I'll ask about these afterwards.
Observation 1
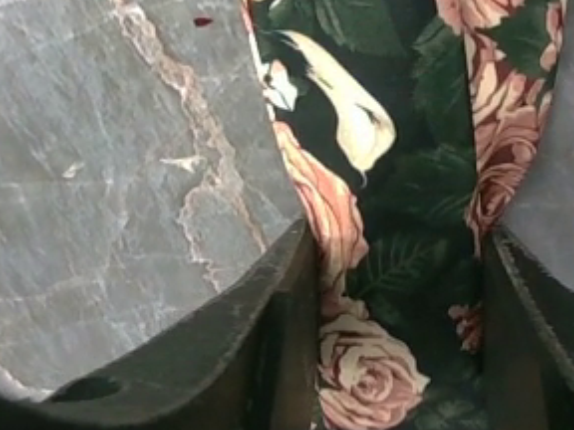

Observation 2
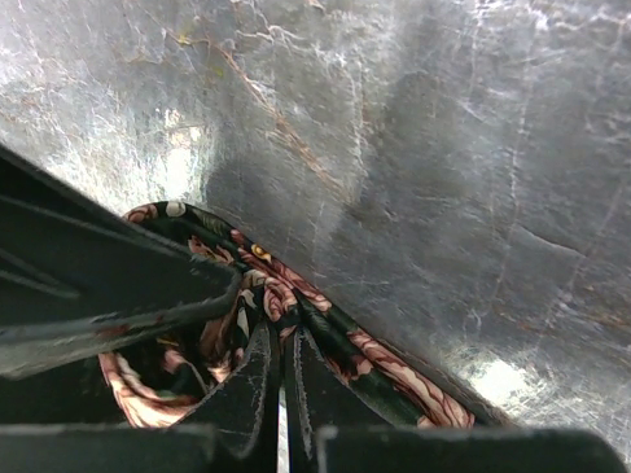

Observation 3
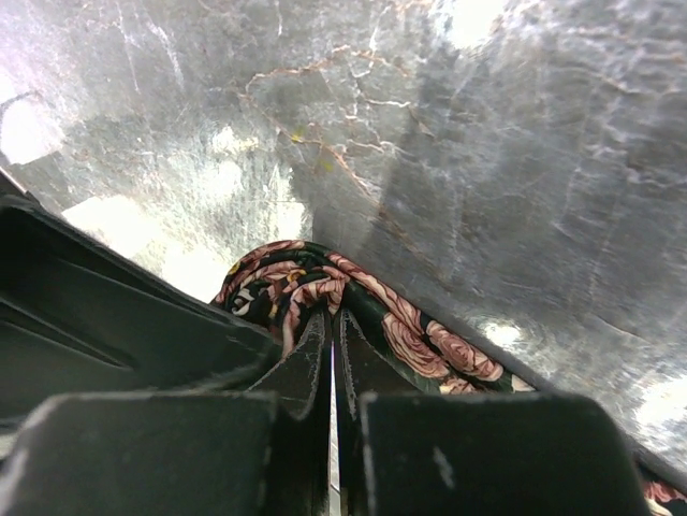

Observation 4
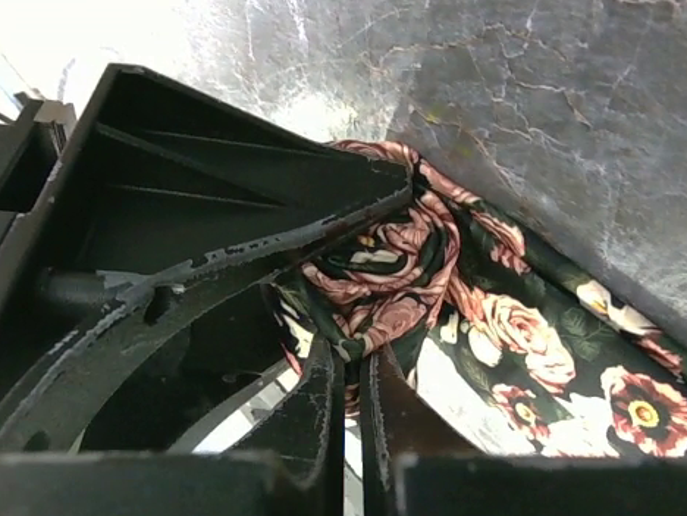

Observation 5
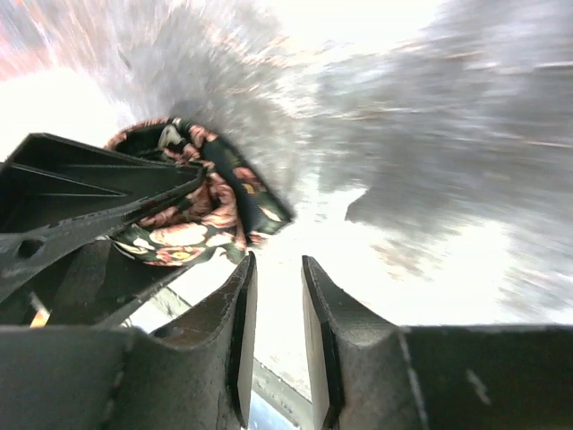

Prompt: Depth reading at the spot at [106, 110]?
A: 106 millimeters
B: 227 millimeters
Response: B

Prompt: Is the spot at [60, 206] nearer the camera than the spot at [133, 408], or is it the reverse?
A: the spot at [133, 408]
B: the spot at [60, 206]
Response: A

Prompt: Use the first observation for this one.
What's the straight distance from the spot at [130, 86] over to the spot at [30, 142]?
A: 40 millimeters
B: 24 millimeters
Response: B

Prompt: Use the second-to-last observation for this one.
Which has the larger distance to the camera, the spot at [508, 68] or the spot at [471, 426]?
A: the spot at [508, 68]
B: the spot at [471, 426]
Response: B

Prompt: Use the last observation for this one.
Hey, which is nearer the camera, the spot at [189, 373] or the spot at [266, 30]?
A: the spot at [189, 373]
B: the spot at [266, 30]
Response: A

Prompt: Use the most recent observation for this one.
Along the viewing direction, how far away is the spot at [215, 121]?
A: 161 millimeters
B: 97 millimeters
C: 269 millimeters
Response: A

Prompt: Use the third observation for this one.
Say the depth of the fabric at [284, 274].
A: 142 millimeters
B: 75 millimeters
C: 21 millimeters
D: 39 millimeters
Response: A

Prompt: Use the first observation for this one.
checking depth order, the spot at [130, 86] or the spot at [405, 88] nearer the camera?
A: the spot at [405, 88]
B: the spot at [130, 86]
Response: A

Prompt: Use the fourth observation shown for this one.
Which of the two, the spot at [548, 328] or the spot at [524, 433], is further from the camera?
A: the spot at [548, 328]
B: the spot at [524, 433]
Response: B

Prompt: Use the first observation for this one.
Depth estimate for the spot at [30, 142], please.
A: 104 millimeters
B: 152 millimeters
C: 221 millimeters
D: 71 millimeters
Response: B

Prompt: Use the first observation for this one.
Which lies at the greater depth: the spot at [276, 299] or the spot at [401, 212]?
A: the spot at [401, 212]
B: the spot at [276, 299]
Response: A

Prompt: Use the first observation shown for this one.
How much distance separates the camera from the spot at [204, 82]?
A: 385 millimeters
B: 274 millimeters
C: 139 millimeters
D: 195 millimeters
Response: C

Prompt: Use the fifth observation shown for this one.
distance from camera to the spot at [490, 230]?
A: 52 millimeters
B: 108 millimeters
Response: B

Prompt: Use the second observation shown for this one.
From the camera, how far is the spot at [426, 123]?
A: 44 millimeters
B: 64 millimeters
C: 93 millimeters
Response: C

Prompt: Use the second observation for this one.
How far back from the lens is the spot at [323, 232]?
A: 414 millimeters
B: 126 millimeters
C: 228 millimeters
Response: B

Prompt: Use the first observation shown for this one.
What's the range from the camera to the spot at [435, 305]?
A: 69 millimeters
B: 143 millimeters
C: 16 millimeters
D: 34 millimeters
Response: B

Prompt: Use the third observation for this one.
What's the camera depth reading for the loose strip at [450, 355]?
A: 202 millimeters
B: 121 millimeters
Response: B

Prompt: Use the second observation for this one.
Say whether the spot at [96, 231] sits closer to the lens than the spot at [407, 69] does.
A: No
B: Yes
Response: A

